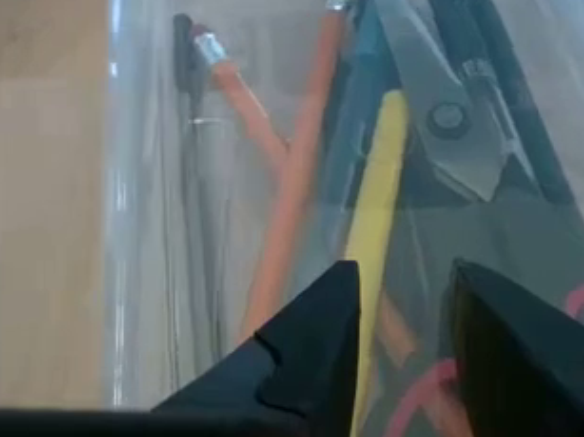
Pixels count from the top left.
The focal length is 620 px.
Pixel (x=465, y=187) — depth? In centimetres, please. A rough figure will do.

14 centimetres

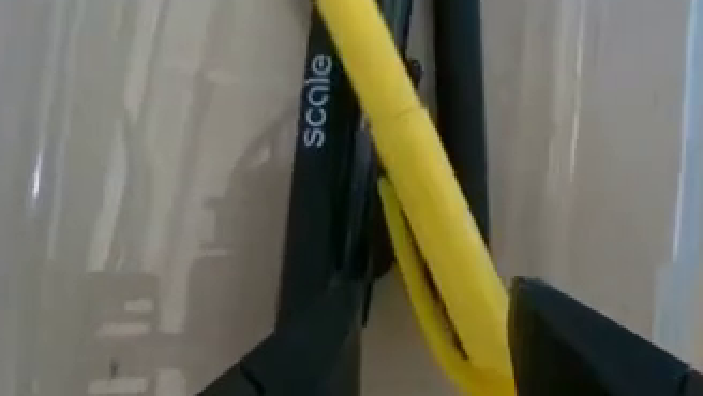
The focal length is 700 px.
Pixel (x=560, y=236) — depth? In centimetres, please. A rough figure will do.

14 centimetres

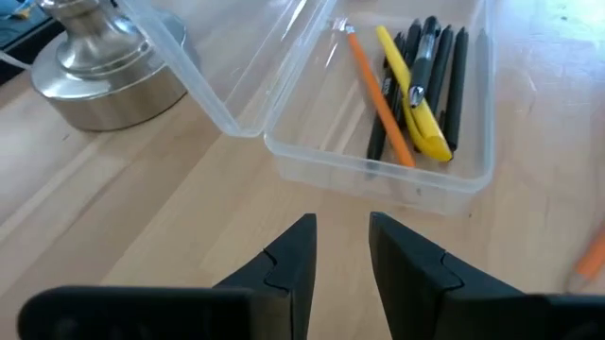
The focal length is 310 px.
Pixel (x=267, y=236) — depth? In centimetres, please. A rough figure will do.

18 centimetres

